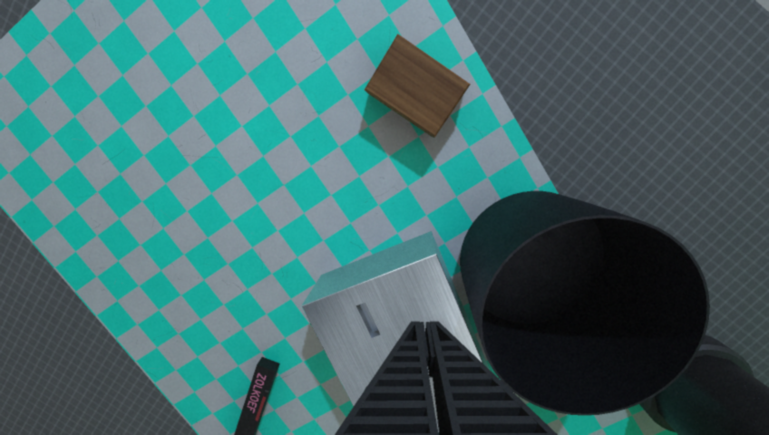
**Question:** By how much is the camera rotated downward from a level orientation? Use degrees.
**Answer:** 76°

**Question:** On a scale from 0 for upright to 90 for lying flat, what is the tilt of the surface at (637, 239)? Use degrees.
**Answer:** 1°

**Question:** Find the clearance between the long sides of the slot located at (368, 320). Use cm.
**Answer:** 0.7 centimeters

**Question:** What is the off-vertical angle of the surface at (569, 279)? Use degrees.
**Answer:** 90°

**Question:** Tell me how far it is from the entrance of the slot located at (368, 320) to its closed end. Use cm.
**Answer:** 0.8 centimeters

